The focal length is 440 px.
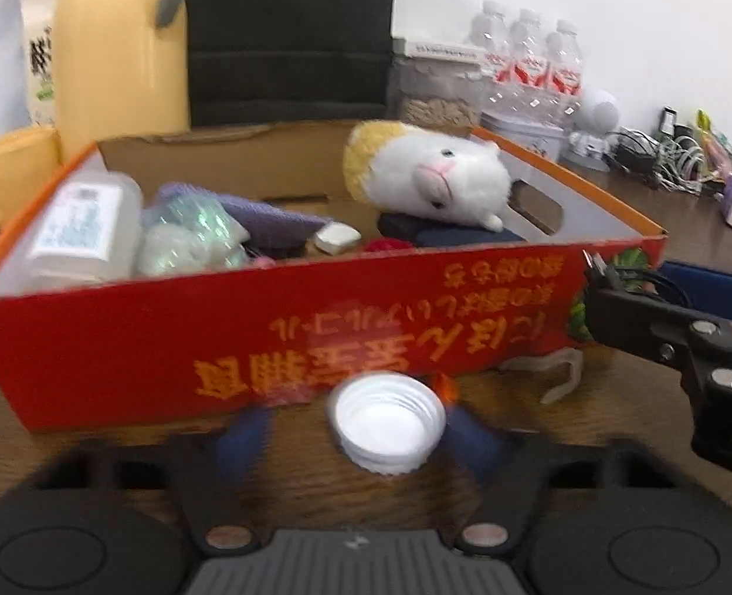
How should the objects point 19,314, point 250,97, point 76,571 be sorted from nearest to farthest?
1. point 76,571
2. point 19,314
3. point 250,97

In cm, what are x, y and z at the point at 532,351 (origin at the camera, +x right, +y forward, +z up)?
(8.3, 20.5, -2.6)

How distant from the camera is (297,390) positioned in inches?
6.68

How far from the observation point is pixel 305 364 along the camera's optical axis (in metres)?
0.163

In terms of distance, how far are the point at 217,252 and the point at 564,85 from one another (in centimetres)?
58.9

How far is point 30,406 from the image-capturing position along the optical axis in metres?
0.135

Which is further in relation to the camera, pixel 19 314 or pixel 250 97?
pixel 250 97

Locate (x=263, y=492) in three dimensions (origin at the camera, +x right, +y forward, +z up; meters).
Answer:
(-0.036, 0.142, -0.069)

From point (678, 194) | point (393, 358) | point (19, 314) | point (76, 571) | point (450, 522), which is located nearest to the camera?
point (76, 571)

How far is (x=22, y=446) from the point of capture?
0.137 meters

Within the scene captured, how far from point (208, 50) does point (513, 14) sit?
44.1cm

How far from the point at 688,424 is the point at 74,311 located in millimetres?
276

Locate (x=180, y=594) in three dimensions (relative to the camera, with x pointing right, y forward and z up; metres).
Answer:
(-0.024, 0.045, -0.039)

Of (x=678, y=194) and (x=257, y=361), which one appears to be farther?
(x=678, y=194)

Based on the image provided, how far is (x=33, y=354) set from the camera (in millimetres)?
122

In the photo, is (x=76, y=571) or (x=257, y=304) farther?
(x=257, y=304)

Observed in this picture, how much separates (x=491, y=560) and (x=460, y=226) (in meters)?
0.207

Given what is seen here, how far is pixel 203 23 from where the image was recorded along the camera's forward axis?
15.85 inches

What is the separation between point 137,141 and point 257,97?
209 millimetres

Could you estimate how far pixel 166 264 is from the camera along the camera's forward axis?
0.182 m

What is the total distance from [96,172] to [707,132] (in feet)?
3.195

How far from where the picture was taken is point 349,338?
16.0cm

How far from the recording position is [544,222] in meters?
0.290
